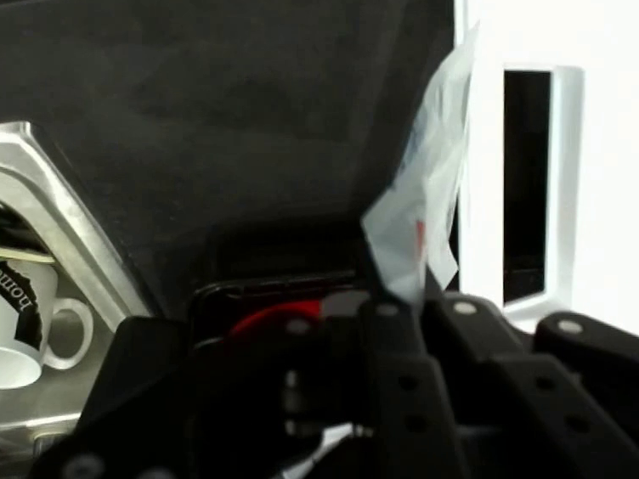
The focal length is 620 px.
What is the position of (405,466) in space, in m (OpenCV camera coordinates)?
(0.010, 0.028, 0.078)

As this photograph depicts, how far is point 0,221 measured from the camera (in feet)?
1.629

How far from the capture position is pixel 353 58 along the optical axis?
294 millimetres

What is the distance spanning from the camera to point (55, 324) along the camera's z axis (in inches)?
23.07

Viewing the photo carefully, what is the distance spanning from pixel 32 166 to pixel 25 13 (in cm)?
9.0

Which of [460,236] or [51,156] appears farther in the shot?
[51,156]

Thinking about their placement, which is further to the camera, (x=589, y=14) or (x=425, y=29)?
(x=425, y=29)

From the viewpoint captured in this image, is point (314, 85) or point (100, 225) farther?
point (100, 225)

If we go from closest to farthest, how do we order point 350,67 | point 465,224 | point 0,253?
point 465,224
point 350,67
point 0,253

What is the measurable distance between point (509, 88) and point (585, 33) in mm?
33

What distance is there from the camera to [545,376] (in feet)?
0.331

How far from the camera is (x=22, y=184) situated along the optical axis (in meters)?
0.323

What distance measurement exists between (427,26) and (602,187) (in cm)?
10.3

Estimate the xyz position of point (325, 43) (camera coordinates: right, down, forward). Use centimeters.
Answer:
(0.2, -9.1, 28.5)

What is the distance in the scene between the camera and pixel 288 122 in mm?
322

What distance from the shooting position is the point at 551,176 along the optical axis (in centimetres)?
26.3

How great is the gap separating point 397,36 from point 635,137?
4.28 inches

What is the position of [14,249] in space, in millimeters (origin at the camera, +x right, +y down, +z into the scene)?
(-269, 9, 534)

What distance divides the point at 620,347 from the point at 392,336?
1.61 inches

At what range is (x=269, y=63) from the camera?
28.9cm

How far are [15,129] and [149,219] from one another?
0.319 ft

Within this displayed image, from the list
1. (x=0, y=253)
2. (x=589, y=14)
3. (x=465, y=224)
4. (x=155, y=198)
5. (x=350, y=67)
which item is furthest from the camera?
(x=0, y=253)

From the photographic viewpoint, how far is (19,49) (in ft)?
0.861
